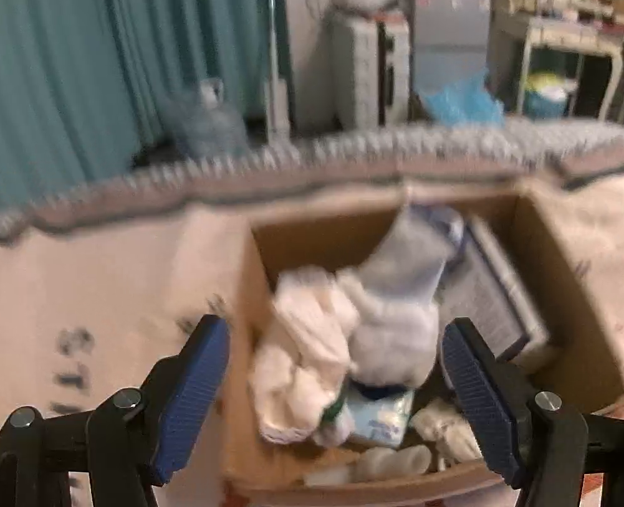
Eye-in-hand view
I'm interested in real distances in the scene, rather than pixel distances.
Please estimate how far the spot at pixel 158,336 lies from the spot at pixel 68,126.
Answer: around 1297 millimetres
Which is the more faraway one, the spot at pixel 95,243 or the spot at pixel 200,32?
Answer: the spot at pixel 200,32
Estimate, in the real 3D scene, the distance from the spot at pixel 328,441 to the spot at pixel 95,243.
Answer: around 352 millimetres
